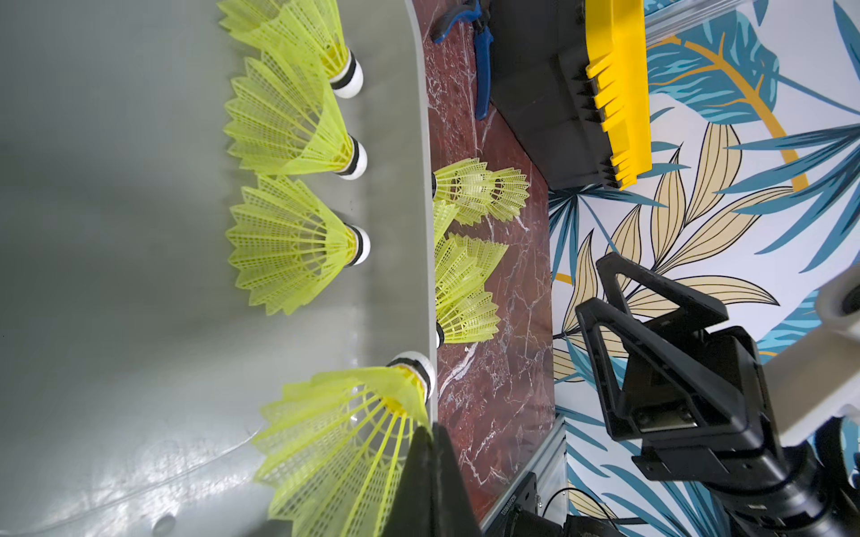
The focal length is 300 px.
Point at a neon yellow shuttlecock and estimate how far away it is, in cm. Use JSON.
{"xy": [294, 243], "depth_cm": 17.7}
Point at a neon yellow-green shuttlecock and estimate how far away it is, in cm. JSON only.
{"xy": [509, 181], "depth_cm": 36.2}
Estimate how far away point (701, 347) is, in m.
0.197
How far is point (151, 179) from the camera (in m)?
0.135
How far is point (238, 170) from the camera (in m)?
0.163
